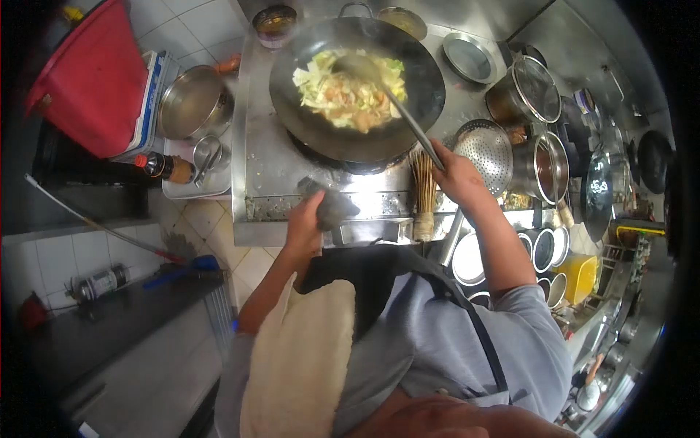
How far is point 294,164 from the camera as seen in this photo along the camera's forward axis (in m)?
0.66

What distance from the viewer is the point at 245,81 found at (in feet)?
2.05

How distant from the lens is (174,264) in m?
1.27

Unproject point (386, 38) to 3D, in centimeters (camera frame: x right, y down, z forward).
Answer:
(12.4, -46.0, 47.1)

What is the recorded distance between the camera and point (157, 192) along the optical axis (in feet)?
4.10

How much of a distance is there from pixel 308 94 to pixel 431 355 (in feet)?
2.00

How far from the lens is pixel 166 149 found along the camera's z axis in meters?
0.68

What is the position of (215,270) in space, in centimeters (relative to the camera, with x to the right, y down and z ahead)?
(-84.0, 42.3, 130.4)

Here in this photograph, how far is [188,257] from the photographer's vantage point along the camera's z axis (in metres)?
1.30

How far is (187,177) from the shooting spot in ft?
2.08

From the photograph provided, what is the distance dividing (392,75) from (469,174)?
14.86 inches

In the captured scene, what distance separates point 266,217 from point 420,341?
0.59 metres

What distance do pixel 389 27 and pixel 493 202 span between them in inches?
20.82

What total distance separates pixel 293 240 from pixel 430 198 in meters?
0.40

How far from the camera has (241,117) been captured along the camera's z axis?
2.086 feet

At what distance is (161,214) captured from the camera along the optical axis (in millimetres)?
1287

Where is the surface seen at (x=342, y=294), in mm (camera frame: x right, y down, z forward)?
(2, 105, 260)

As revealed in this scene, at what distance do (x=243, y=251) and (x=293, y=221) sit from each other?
114.6cm
